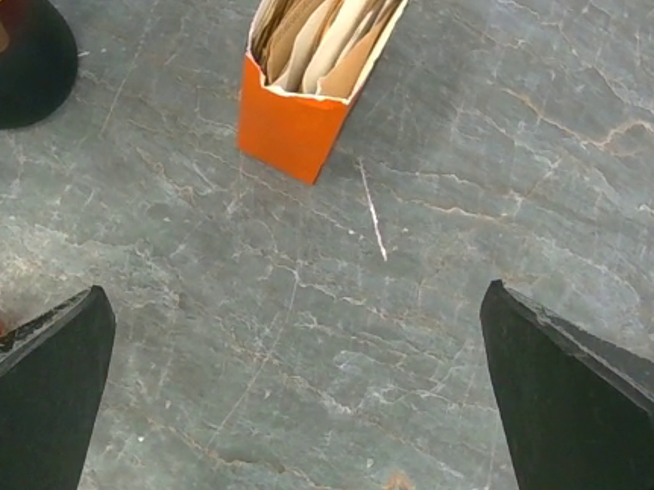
Query: Along the viewing direction, how far away is point (x=462, y=210) in centimetres? Just the number.
Result: 43.2
Query: Along the viewing direction, how far away is point (x=578, y=320) in centimetres? Just the number.
Result: 43.0
Query: Along the viewing direction, how far away is point (x=609, y=260) in centimetres? Just the number.
Result: 44.2
Query: Along the viewing direction, how far away is point (x=606, y=317) in centimetres? Just the number.
Result: 43.4
Query: Along the viewing direction, how far away is point (x=434, y=128) in centimetres? Just the number.
Result: 44.0
